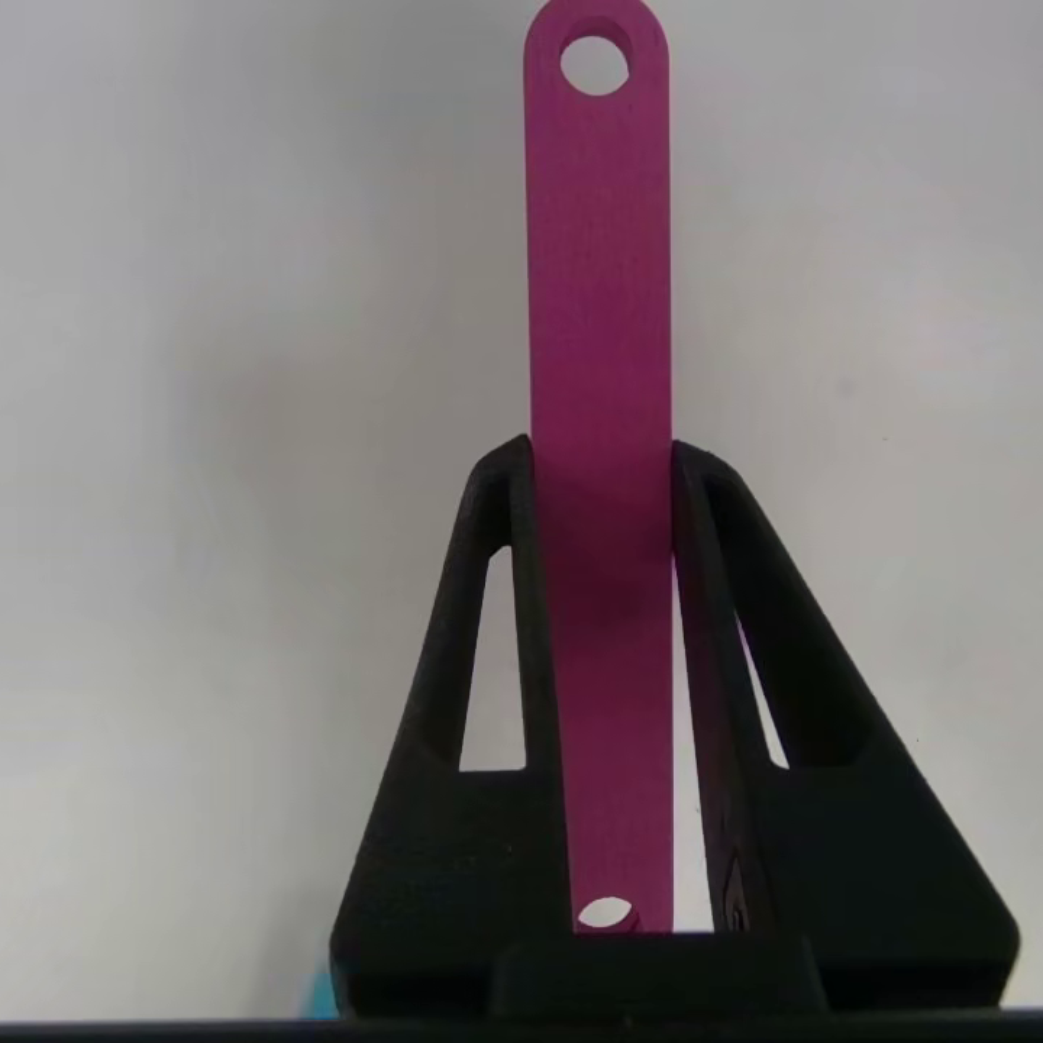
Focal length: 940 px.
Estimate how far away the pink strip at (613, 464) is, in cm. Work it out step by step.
Actual size ≈ 1.8 cm
Edges: (535, 465), (669, 464)
Apparent size = √((669 − 535)² + (465 − 464)²) = 134 px
Distance = focal length × actual size ÷ apparent size = 940 × 1.8 ÷ 134 = 12.6 cm
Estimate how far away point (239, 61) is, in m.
0.20
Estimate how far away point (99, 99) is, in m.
0.19
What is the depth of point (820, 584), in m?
0.22
